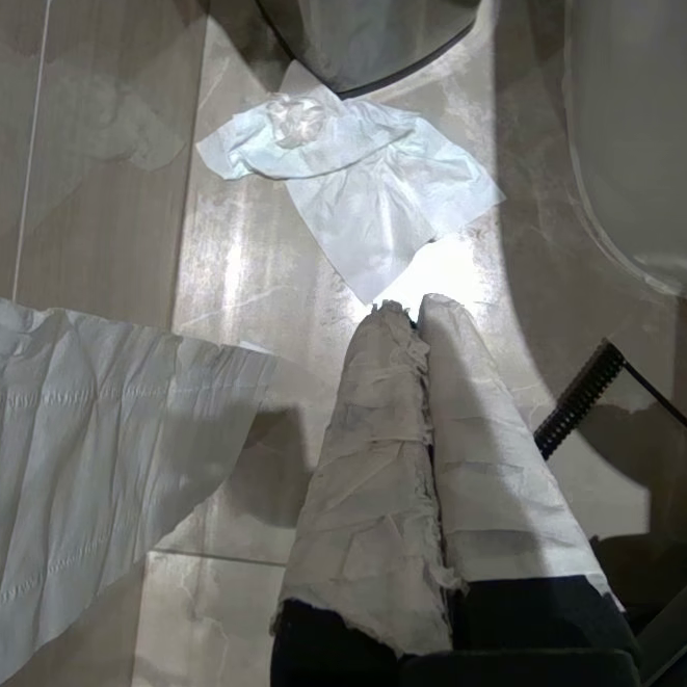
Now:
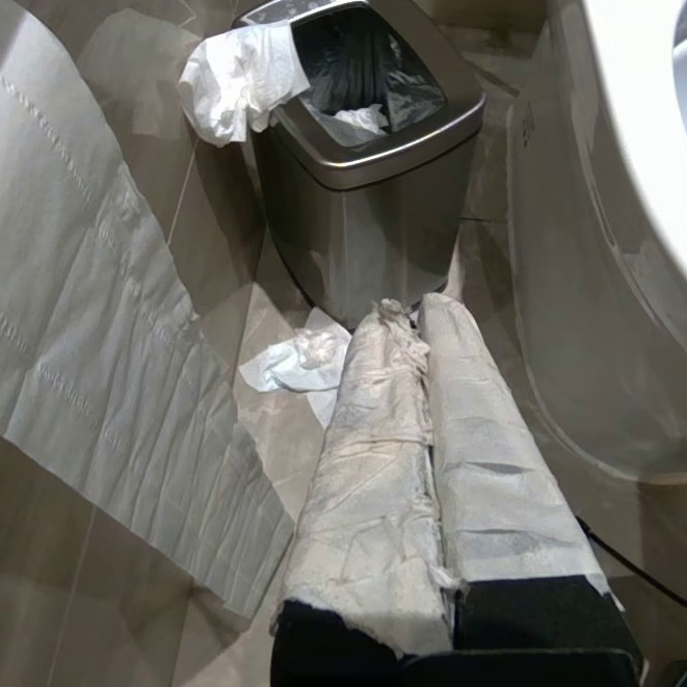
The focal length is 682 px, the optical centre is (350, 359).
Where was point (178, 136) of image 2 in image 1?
out of view
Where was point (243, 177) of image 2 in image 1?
out of view
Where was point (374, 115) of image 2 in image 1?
out of view
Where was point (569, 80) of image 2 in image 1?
out of view
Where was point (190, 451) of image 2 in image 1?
[83, 468]
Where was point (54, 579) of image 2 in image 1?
out of view
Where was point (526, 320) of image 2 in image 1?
[579, 82]
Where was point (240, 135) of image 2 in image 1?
out of view
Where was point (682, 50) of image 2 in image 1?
out of view
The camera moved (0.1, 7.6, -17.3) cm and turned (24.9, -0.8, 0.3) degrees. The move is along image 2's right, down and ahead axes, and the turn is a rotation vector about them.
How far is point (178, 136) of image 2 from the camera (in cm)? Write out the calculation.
Match in image 1: out of view, so can't triangulate
Depth by eye ≈ 58.9 cm
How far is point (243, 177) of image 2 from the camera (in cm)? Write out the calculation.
Match in image 1: out of view, so can't triangulate
Depth by eye ≈ 77.6 cm
